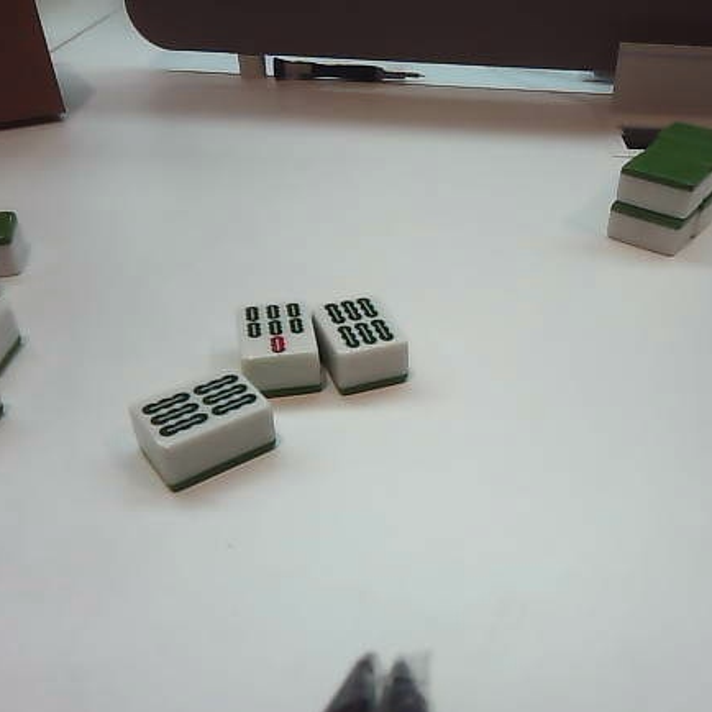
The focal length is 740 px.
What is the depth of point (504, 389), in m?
0.334
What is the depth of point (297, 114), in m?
0.612
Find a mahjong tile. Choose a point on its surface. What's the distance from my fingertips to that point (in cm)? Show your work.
Where the fingertips would meet: pixel (379, 694), depth: about 9.5 cm
Mahjong tile: pixel (202, 427), depth: about 27.1 cm
Ahead = object depth - fingertip depth = 27.1 - 9.5 = 17.6 cm
Right of the fingertips: about -8.1 cm
Down from the fingertips: about -2.6 cm
Straight-line distance = sqrt(ahead^2 + right^2 + down^2) = sqrt(17.6^2 + (-8.1)^2 + (-2.6)^2) = 19.5 cm
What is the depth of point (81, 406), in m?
0.311
